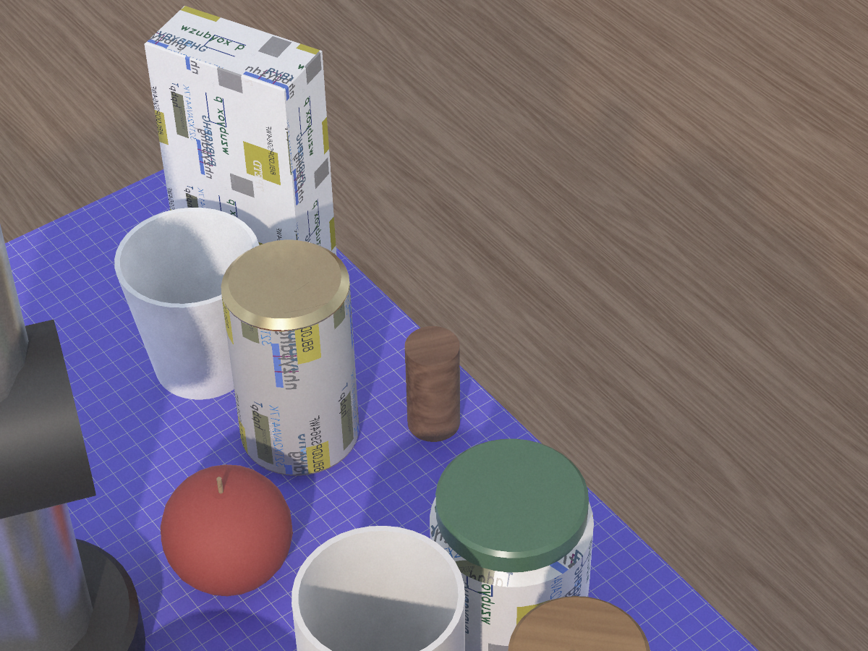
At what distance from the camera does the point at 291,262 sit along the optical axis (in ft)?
3.169

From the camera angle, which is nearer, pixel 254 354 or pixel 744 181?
pixel 254 354

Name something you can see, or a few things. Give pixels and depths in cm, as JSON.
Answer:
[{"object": "can", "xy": [292, 356], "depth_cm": 95.2}, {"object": "jar", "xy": [513, 533], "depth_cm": 86.8}]

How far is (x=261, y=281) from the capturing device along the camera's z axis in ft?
3.138

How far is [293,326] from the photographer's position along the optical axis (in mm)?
938

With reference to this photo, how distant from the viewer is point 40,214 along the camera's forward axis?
215.2 centimetres

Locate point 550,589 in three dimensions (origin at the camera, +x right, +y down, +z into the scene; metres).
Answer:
(0.055, 0.124, 0.880)

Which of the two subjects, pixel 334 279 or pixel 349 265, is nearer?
pixel 334 279

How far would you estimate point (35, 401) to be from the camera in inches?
31.01

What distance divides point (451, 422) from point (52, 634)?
10.15 inches

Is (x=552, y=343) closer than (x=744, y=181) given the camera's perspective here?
Yes

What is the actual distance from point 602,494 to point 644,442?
8.2 cm

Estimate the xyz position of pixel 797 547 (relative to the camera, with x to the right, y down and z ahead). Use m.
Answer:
(0.350, 0.214, 1.803)

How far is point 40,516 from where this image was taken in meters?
0.834

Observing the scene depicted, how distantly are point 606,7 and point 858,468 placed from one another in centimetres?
80.2

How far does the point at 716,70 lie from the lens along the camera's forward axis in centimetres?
232.0

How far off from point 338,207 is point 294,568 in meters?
1.202

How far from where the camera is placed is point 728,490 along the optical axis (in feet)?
6.081
